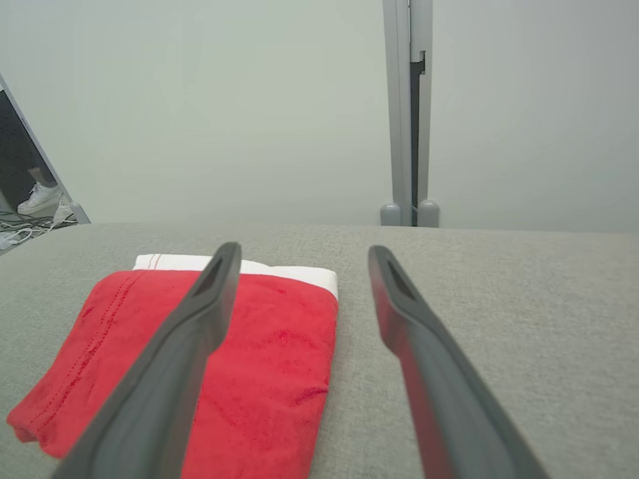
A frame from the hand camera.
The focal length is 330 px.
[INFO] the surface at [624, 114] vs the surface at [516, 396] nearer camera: surface at [516, 396]
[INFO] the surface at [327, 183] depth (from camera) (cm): 65.0
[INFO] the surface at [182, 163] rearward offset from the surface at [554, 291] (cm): 49.5
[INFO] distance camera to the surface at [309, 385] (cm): 17.3
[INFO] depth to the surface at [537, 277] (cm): 25.8
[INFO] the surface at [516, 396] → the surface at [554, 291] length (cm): 10.2
